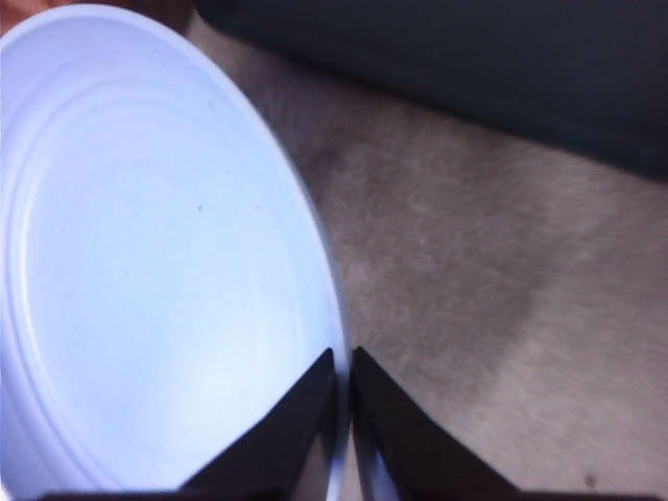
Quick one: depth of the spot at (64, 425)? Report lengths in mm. 179 millimetres
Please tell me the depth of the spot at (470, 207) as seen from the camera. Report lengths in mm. 213 millimetres
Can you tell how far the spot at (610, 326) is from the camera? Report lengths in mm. 194 millimetres
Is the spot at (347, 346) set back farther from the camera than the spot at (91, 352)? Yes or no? no
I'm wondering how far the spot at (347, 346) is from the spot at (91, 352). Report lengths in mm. 114 millimetres
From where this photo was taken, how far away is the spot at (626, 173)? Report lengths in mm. 194 millimetres
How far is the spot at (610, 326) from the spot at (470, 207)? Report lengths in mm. 75 millimetres
